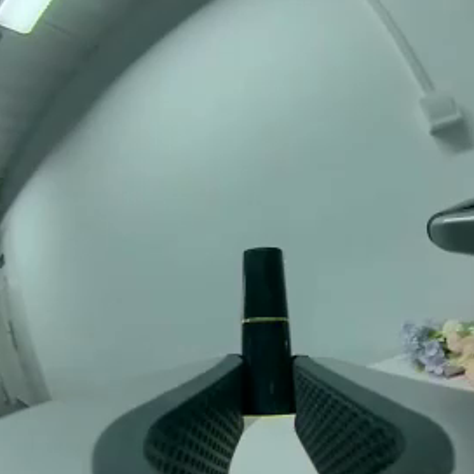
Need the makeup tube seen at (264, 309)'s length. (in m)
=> It's 0.072 m long.
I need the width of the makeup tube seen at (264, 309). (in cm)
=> Approximately 1.9 cm.
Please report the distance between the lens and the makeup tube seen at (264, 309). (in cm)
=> It's roughly 11.1 cm from the lens.
